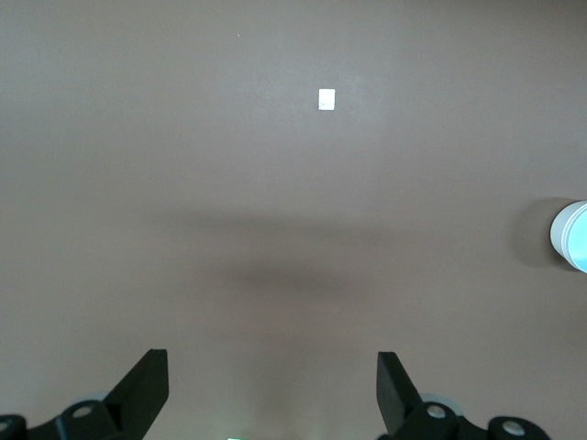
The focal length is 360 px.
Q1. What distance separates point [514, 203] from the camera?
1) 876mm
2) 574mm
A1. 2

Q2. How far off is point [282, 380] from whoever took this picture?
1) 396mm
2) 658mm
3) 1094mm
A2. 2

Q3. At what distance from the camera does point [198, 357] appear?
1) 351mm
2) 190mm
3) 102mm
4) 651mm
A3. 4

Q4. In the actual world, point [452, 135] is how far from point [282, 380]?
1) 518mm
2) 815mm
A4. 1

Q5. From the camera, how far is point [87, 83]?
1) 365mm
2) 809mm
3) 543mm
4) 245mm
A5. 3

